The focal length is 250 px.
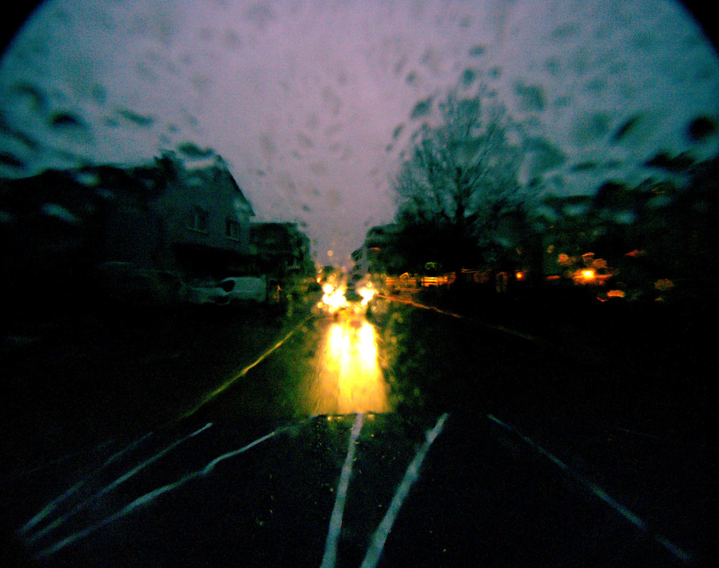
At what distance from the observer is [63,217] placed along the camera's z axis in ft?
44.0

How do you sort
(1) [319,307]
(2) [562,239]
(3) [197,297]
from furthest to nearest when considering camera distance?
(2) [562,239] → (1) [319,307] → (3) [197,297]

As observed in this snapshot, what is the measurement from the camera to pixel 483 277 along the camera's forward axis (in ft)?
52.4

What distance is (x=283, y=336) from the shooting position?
8.06 metres

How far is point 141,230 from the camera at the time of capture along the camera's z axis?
1227cm

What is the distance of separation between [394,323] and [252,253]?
13715 mm

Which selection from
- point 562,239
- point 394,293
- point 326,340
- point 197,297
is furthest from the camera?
point 562,239

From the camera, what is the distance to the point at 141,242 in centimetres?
1231

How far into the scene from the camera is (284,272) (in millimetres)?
27565

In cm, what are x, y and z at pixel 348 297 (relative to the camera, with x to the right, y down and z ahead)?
(-62, 51, 1235)

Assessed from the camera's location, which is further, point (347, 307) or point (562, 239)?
point (562, 239)

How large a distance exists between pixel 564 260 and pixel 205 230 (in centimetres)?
3868

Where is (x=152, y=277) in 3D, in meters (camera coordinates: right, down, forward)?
(-7.98, -0.34, 9.68)

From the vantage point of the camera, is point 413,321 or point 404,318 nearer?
point 413,321

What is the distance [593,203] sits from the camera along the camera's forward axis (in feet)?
101

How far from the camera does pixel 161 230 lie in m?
12.0

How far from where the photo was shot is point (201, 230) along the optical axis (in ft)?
47.6

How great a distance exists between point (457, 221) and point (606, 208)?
2725 centimetres

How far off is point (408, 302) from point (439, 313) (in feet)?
19.3

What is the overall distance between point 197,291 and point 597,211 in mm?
39556

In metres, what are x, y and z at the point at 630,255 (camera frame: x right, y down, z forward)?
(24.62, -2.83, 23.06)

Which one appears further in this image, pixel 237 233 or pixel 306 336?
pixel 237 233

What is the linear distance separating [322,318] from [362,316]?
1.95 m
